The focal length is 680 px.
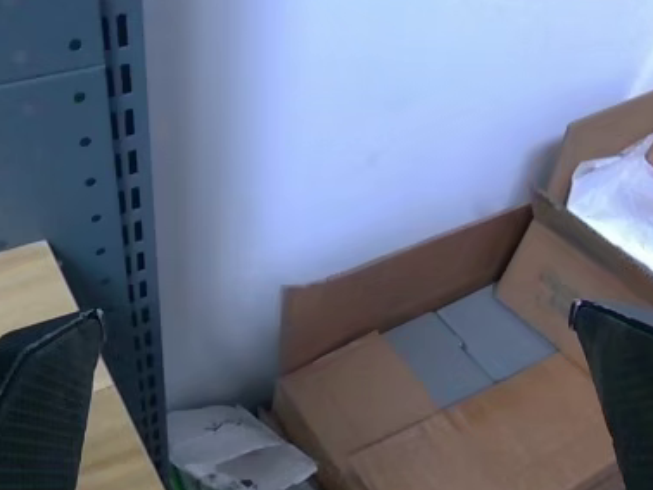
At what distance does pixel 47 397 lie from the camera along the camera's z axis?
0.079m

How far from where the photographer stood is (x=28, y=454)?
72 mm

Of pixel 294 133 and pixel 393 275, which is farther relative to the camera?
pixel 393 275

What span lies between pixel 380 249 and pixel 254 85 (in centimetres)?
36.7

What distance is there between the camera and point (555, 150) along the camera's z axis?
1.004 m

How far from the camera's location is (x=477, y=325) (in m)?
0.989

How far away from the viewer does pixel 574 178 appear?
96.9cm

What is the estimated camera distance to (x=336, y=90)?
2.261ft

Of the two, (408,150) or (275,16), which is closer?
(275,16)

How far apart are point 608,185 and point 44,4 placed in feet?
2.850

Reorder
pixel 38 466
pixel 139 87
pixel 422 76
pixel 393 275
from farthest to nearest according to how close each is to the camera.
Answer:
pixel 393 275
pixel 422 76
pixel 139 87
pixel 38 466

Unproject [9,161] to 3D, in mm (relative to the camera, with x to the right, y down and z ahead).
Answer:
(-182, -48, 380)

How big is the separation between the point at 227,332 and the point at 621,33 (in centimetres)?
63.1

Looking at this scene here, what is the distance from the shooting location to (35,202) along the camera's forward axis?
1.337ft

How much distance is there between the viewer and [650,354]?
0.284ft

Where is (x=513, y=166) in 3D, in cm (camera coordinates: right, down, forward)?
(25.9, -10.9, 97.1)

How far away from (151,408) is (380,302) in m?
0.423

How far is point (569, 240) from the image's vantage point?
0.929 meters

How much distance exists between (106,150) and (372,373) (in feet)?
1.867

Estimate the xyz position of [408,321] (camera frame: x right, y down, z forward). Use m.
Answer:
(0.117, 0.111, 0.988)

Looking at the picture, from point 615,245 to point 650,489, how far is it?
0.850 metres

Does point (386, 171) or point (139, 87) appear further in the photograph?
point (386, 171)

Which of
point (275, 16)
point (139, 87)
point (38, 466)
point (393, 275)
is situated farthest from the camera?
point (393, 275)
